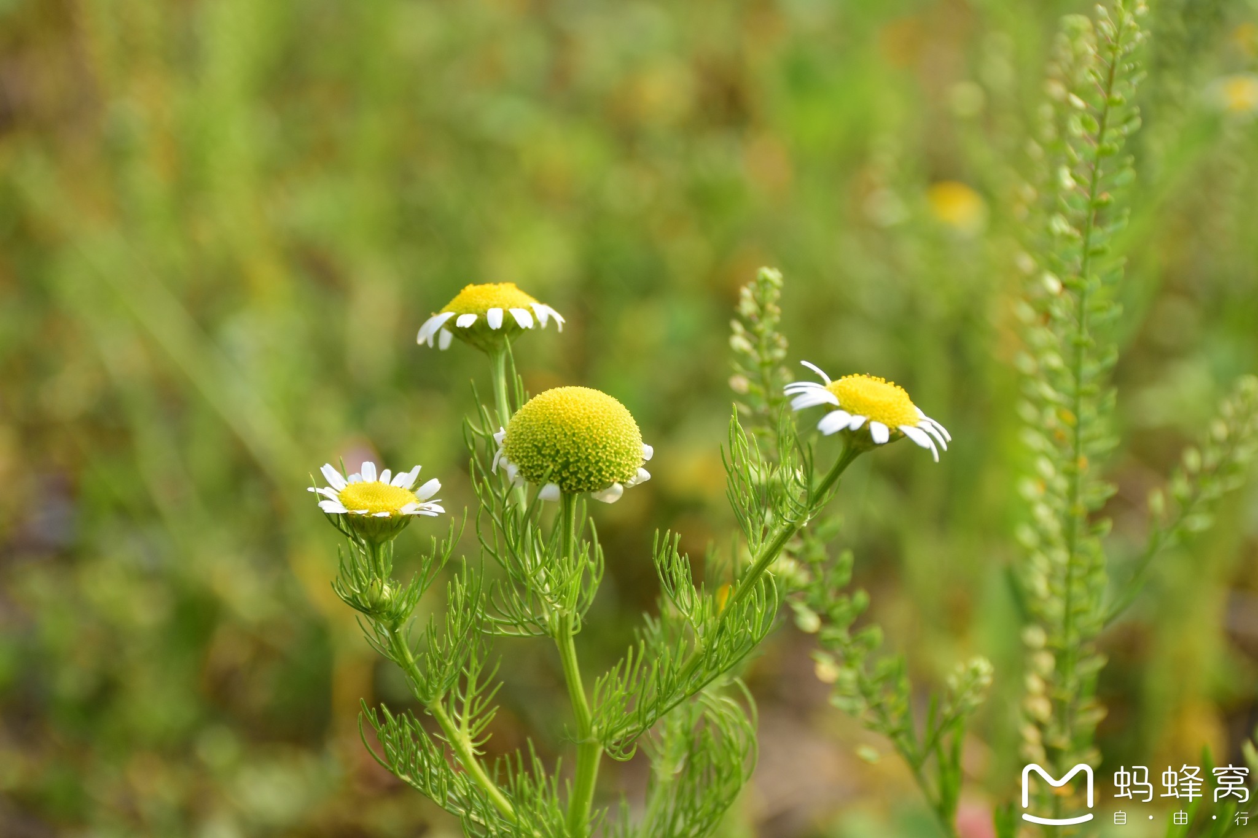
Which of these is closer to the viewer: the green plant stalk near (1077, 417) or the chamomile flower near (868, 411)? chamomile flower
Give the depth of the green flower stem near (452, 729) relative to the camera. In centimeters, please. 18.2
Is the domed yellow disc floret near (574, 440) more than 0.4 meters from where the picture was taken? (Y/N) N
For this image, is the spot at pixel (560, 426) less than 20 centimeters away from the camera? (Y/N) Y
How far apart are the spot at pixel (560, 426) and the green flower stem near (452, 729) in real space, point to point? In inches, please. 1.4
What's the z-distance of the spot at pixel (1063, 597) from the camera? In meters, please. 0.224
